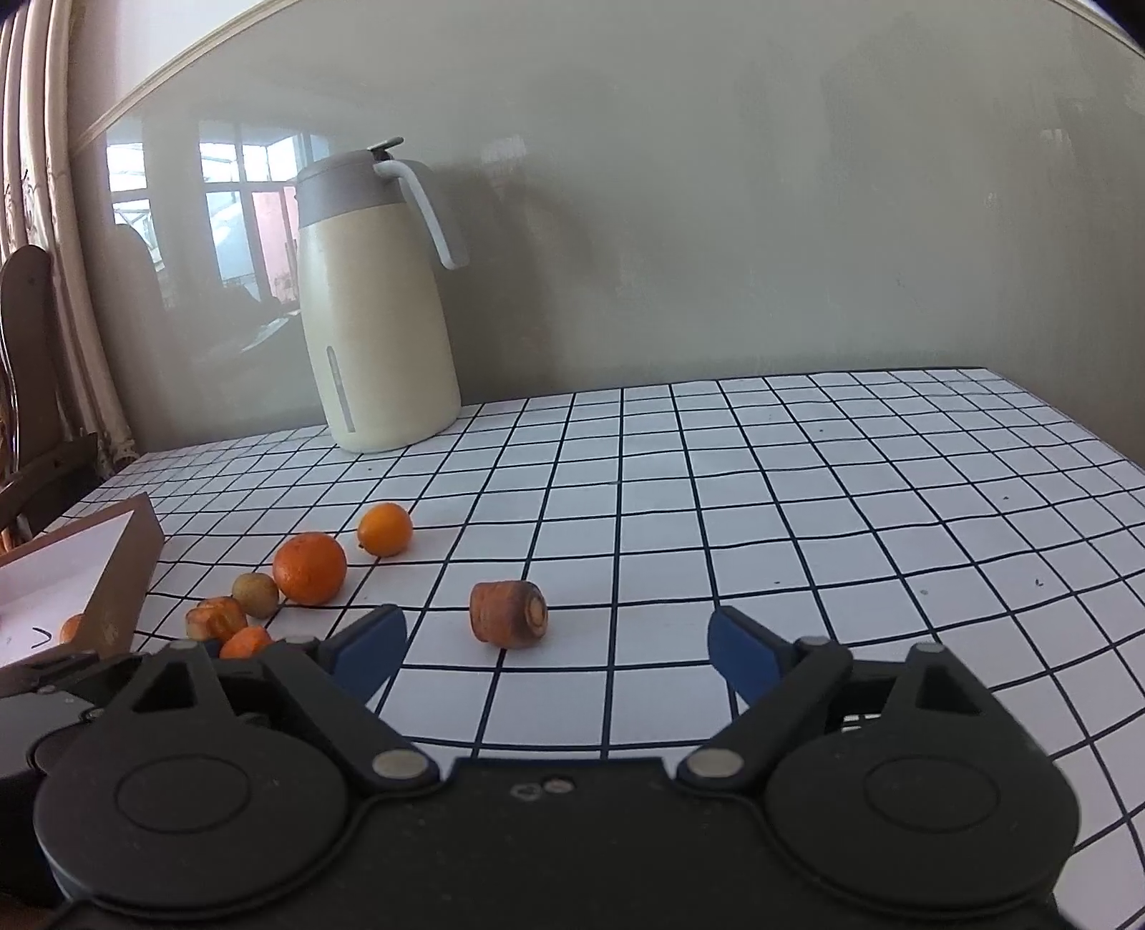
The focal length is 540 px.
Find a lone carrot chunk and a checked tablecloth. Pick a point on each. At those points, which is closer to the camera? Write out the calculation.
Lone carrot chunk: at (509, 612), depth ≈ 21.2 cm
Checked tablecloth: at (824, 516), depth ≈ 27.4 cm
Comparison: 21.2 < 27.4
Answer: lone carrot chunk
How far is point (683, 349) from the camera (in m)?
0.528
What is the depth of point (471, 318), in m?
0.538
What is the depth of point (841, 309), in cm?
48.4
